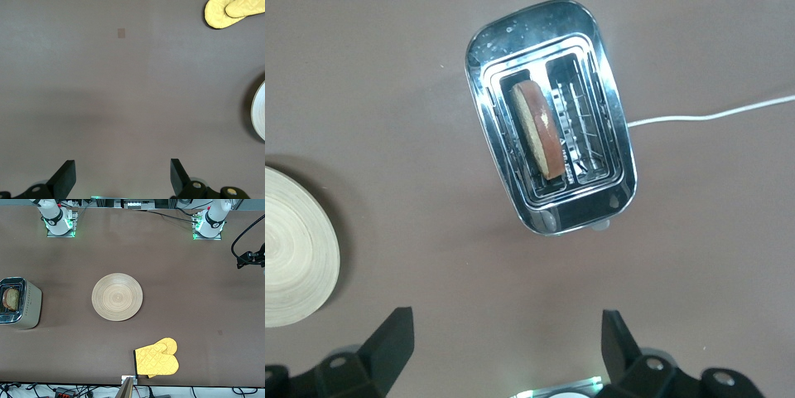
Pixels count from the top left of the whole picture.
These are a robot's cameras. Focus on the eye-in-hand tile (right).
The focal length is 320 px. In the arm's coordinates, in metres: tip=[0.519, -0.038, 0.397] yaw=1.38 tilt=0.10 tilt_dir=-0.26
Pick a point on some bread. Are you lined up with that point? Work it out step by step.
Bread: pixel (539, 128)
Where the gripper would land: (521, 211)
Gap right in the picture ≈ 0.018 m
Gap up in the picture ≈ 0.094 m
Picture right, in the arm's axes = (cos(yaw), sin(yaw)) = (cos(1.38), sin(1.38)) = (0.190, 0.982)
Picture up, in the arm's axes = (-sin(yaw), cos(yaw)) = (-0.982, 0.190)
Move = gap right * picture right + gap up * picture up = 0.018 * (0.190, 0.982) + 0.094 * (-0.982, 0.190) = (-0.089, 0.036) m
Target = tip + move = (0.519, -0.038) + (-0.089, 0.036) = (0.430, -0.002) m
Length of the move = sqrt((-0.089)^2 + 0.036^2) = 0.096 m
Lined up (within 0.02 m)? 0.096 >= 0.02, so no
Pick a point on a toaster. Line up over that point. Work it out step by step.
Toaster: pixel (588, 204)
Where the gripper would land: (521, 211)
Gap right in the picture ≈ 0.078 m
Gap up in the picture ≈ 0.008 m
Picture right, in the arm's axes = (cos(yaw), sin(yaw)) = (cos(1.38), sin(1.38)) = (0.190, 0.982)
Picture up, in the arm's axes = (-sin(yaw), cos(yaw)) = (-0.982, 0.190)
Move = gap right * picture right + gap up * picture up = 0.078 * (0.190, 0.982) + 0.008 * (-0.982, 0.190) = (0.007, 0.078) m
Target = tip + move = (0.519, -0.038) + (0.007, 0.078) = (0.526, 0.040) m
Length of the move = sqrt(0.007^2 + 0.078^2) = 0.078 m
Already lined up (within 0.02 m)? 0.078 >= 0.02, so no
